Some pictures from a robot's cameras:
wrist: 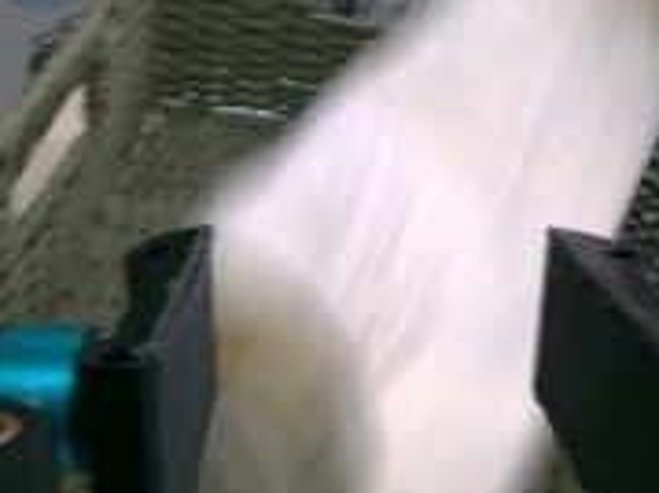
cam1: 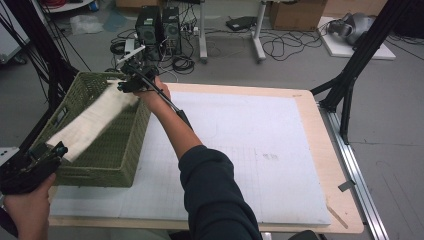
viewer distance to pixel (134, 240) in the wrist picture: 36.3 centimeters.
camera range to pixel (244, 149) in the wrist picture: 43.9 centimeters.
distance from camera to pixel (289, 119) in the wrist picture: 46.2 centimeters.
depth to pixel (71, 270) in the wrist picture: 32.1 centimeters.
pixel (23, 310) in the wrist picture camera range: 26.2 centimeters.
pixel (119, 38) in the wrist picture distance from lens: 33.0 centimeters.
